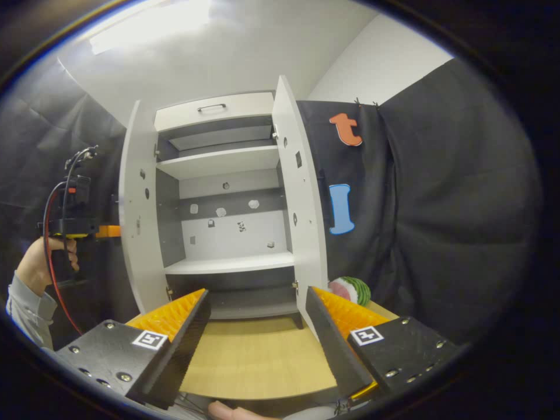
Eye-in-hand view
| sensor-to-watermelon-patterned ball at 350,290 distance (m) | 0.732 |
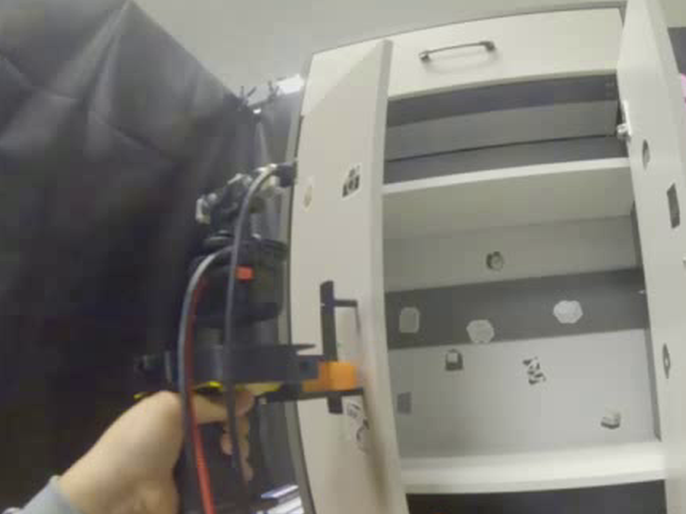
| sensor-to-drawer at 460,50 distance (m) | 0.686 |
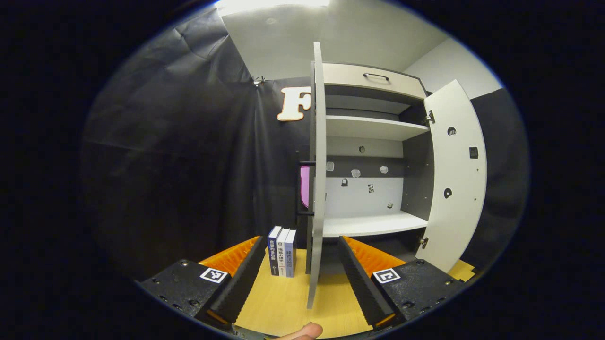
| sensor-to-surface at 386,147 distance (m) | 0.668 |
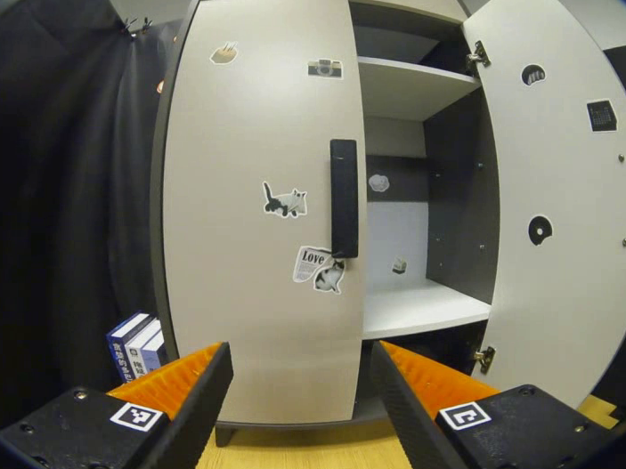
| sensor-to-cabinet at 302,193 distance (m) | 0.320 |
